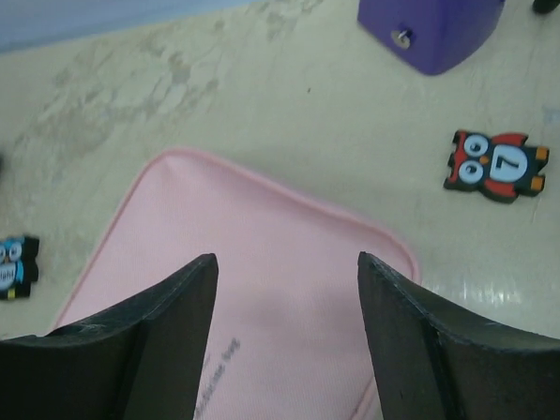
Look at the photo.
depth reading for pixel column 99, row 212 = 41.1 cm
estimated 3D distance, pixel column 501, row 188 to pixel column 234, row 257 = 21.0 cm
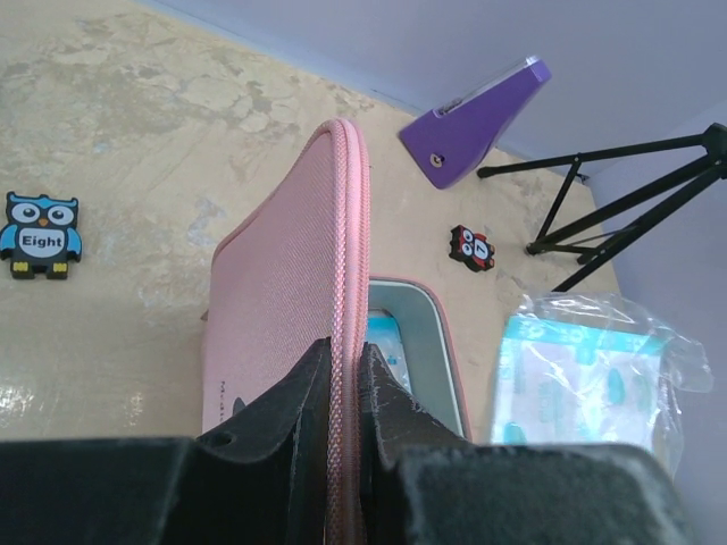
depth reading for pixel column 382, row 199 = 59.1 cm
estimated 3D distance, pixel column 482, row 211 to pixel column 489, row 240 = 5.0 cm
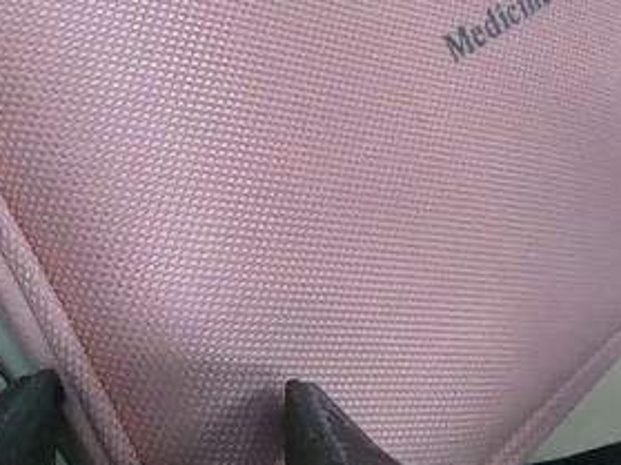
depth reading for pixel column 14, row 208 = 13.3 cm
estimated 3D distance, pixel column 604, row 408 to pixel column 101, row 74 = 26.8 cm
